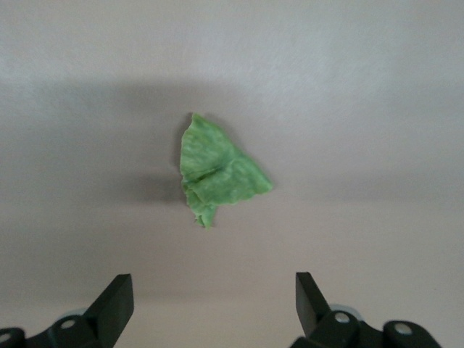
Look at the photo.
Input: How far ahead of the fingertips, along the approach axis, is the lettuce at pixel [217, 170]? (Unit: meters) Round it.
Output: 0.14
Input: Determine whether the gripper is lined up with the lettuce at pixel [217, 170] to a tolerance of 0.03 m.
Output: no
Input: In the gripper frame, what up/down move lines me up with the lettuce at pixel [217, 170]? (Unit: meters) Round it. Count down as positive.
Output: -0.05
